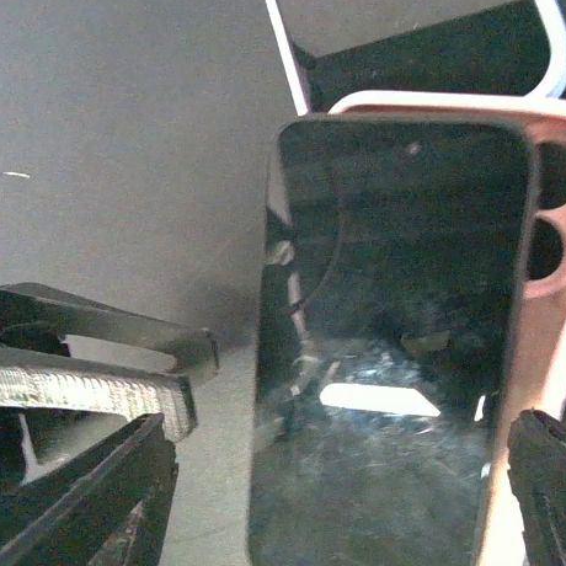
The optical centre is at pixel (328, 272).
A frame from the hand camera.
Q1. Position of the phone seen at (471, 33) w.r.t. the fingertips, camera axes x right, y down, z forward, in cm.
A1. 3.8, -10.0, 3.9

